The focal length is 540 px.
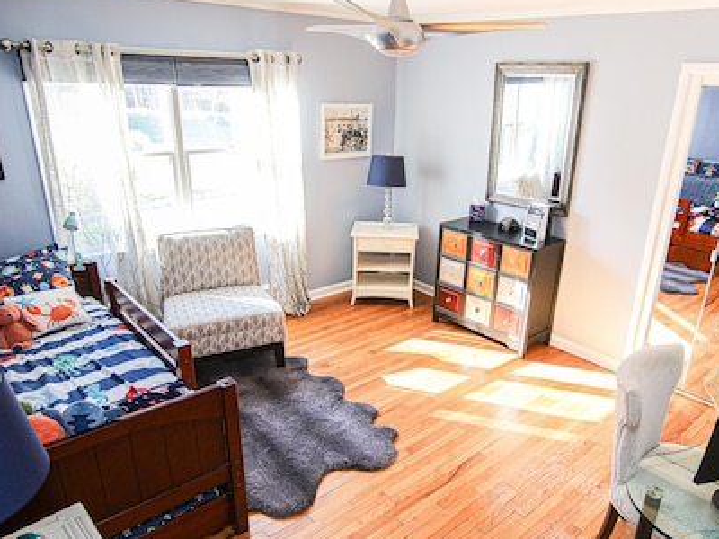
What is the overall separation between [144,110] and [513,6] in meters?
2.69

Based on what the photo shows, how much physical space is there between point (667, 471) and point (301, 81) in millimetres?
3892

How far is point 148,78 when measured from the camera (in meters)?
3.91

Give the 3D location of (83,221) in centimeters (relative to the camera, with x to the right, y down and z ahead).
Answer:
(-184, -31, 384)

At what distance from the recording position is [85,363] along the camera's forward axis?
293 cm

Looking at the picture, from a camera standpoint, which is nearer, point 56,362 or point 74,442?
point 74,442

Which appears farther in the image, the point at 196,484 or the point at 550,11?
the point at 550,11

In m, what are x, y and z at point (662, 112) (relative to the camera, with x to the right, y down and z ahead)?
(1.92, -0.99, 3.37)

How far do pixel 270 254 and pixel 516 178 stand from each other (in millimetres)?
2143

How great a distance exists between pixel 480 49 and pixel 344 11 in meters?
1.14

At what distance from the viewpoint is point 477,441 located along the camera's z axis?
10.4 feet

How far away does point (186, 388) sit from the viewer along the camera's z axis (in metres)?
2.69

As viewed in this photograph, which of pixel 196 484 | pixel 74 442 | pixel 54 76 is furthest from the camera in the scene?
pixel 54 76

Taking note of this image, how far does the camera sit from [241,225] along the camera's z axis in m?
4.50

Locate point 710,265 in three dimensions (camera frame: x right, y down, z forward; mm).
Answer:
(2273, -27, 3359)

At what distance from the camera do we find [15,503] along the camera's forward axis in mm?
1261

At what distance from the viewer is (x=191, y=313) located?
3.77 meters

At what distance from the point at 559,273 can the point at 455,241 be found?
891mm

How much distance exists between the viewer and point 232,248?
13.9 feet

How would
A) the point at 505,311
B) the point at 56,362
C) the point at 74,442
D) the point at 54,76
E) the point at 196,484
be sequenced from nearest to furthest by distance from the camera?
1. the point at 74,442
2. the point at 196,484
3. the point at 56,362
4. the point at 54,76
5. the point at 505,311

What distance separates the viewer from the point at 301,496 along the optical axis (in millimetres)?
2746

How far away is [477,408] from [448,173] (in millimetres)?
2286

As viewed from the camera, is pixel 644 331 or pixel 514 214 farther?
pixel 514 214
